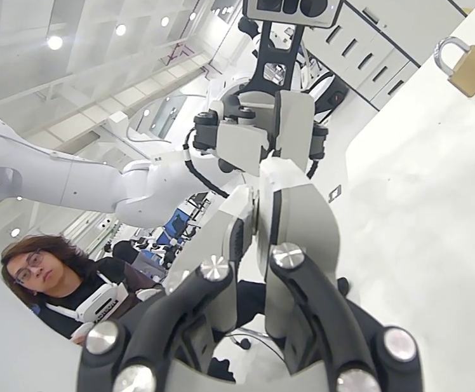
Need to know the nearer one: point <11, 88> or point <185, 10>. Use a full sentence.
Of point <11, 88> and point <185, 10>, the shallower in depth is point <11, 88>.
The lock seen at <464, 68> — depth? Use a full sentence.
The lock seen at <464, 68> is at a depth of 1.0 ft.
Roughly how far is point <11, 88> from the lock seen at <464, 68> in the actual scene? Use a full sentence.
A straight line from point <11, 88> to the lock seen at <464, 68> would be 15.5 ft long.
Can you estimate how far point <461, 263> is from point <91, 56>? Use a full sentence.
A string stretched from point <91, 56> to point <461, 263> would measure 17.2 ft.
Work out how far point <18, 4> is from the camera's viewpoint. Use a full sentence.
The distance between the lens and point <18, 4> is 9.9 ft.
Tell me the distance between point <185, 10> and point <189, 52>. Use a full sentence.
The vector from point <185, 10> to point <189, 52> has a length of 2.4 ft.
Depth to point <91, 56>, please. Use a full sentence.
The distance from the camera to point <91, 56> is 14.4 ft.
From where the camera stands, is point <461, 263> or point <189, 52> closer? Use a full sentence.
Out of point <461, 263> and point <189, 52>, closest to the camera is point <461, 263>.
